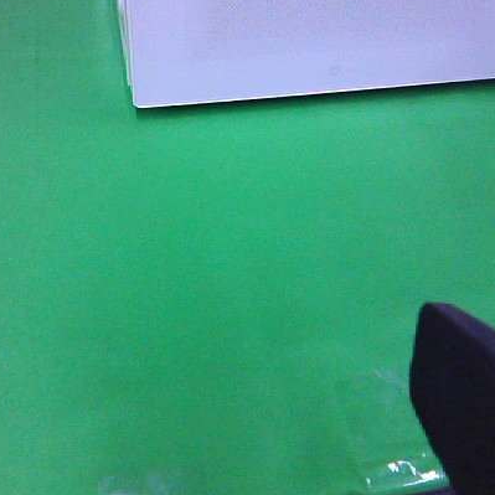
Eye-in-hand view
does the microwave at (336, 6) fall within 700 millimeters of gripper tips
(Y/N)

Y

